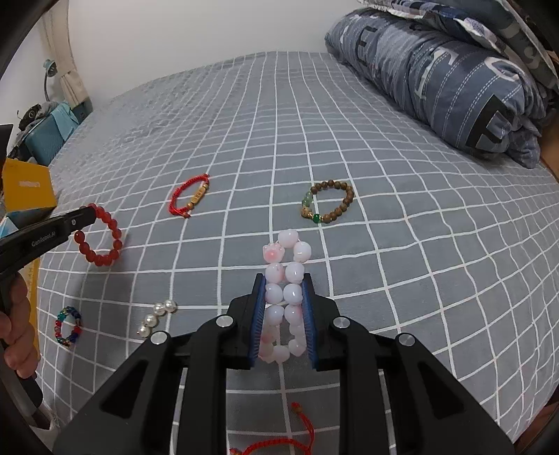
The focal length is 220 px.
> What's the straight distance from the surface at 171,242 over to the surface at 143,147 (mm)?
Roughly 355 millimetres.
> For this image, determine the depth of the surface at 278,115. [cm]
Roughly 43.0 centimetres.
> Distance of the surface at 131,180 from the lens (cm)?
Roughly 31.6 centimetres.
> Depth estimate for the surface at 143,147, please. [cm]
Roughly 40.7 centimetres.
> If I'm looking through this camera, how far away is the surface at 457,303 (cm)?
Roughly 14.5 centimetres.
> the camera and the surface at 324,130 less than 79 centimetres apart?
Yes.
